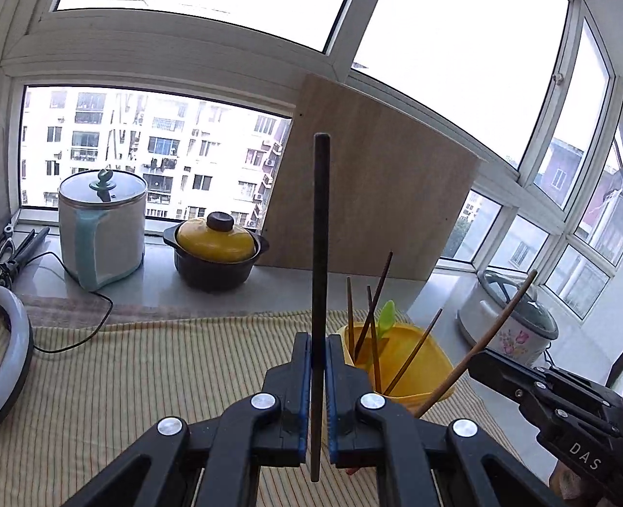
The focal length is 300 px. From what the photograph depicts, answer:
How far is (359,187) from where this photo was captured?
0.62 meters

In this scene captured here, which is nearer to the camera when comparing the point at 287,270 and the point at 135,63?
the point at 135,63

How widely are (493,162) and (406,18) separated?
1.808ft

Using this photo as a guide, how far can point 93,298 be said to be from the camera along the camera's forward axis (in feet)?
1.25

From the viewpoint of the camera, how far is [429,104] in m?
0.68

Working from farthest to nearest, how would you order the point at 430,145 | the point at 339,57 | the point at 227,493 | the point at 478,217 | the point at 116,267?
the point at 478,217
the point at 430,145
the point at 339,57
the point at 116,267
the point at 227,493

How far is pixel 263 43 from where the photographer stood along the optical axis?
43.4cm

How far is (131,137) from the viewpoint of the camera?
48.7 centimetres

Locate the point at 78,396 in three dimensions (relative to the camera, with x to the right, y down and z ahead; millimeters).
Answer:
(-281, 167, 246)

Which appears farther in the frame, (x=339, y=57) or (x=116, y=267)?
(x=339, y=57)

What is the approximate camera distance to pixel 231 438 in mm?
62

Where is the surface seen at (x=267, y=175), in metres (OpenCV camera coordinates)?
(-0.098, -0.174, 0.647)

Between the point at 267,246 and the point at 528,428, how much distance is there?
677 millimetres

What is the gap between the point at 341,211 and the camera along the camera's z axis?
63.3cm

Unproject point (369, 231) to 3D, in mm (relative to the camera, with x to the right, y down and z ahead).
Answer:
(134, -53, 688)

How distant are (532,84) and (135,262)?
130.9 cm

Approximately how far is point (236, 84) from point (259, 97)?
0.05 meters

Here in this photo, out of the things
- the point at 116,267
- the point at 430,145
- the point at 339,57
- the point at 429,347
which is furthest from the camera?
the point at 430,145

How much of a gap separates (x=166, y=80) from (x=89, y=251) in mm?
309

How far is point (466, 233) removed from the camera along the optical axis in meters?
1.01

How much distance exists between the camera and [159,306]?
1.417 feet

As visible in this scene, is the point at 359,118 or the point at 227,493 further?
the point at 359,118

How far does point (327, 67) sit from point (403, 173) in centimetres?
29.0
